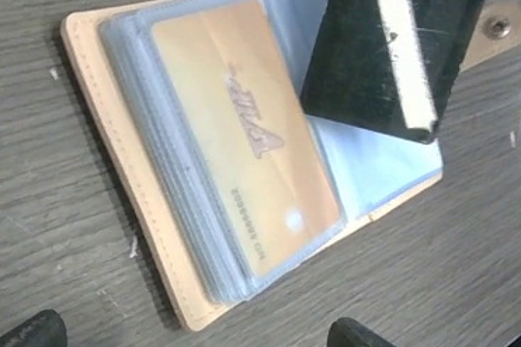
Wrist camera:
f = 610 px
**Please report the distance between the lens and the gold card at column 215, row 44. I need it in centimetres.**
19.8 centimetres.

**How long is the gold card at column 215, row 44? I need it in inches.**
3.4 inches.

